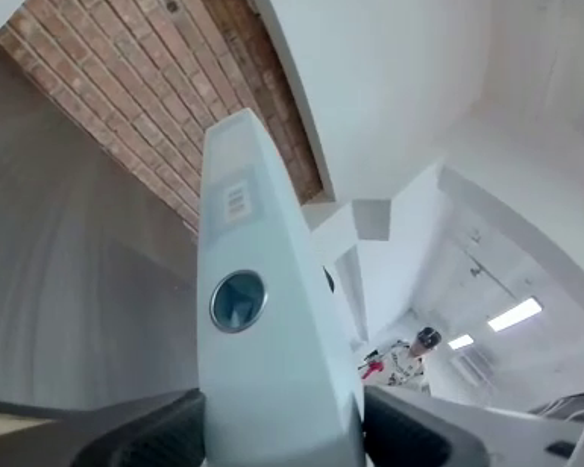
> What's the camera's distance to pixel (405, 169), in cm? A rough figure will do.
Maybe 131 cm.
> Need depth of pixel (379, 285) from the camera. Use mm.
Maybe 2674 mm.
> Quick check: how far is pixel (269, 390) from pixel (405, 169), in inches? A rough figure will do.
Roughly 59 in.
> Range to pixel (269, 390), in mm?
Around 72 mm.
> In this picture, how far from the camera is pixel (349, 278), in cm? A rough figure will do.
The camera is 242 cm from pixel (349, 278).
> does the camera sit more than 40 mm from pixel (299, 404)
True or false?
true
